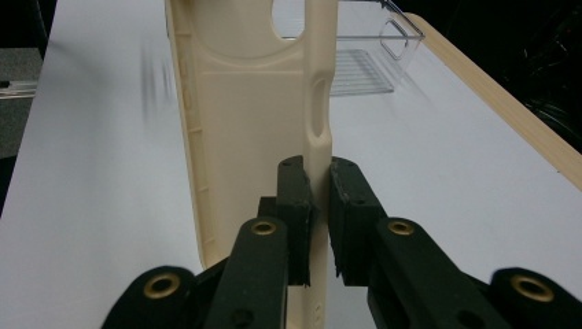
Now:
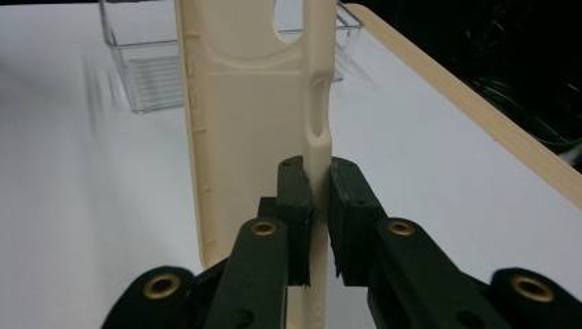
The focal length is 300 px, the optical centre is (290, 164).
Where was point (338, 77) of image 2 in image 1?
[389, 88]
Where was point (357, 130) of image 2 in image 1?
[406, 146]
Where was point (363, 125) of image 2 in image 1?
[412, 141]
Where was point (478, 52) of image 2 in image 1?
[533, 73]
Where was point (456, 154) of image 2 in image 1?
[513, 182]
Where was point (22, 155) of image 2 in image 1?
[80, 138]
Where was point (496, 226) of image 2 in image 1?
[557, 268]
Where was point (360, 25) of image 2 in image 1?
[420, 36]
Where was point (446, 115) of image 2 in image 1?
[504, 139]
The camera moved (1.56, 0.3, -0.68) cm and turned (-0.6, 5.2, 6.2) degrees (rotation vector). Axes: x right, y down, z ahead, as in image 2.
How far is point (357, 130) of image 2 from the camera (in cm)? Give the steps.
In image 1: (406, 146)
Lens distortion: small
Corrected for the turn = (406, 146) rotated by (0.6, -5.2, -6.2) degrees = (373, 133)
Shift in x = 373 - 357 = 16 px
Pixels from centre = 373 - 290 = 83 px
Depth = (focal length × move right - pixels from centre × move ahead) / shift = (300 × 1.56 - 83 × (-0.68)) / 16 = (468 - (-56.44)) / 16 = 524.44 / 16 = 32.8 cm
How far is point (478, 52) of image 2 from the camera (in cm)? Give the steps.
In image 1: (533, 73)
Lens distortion: small
Corrected for the turn = (533, 73) rotated by (0.6, -5.2, -6.2) degrees = (481, 53)
Shift in x = 481 - 478 = 3 px, too small to triangulate
Depth by eye ≈ 160.6 cm
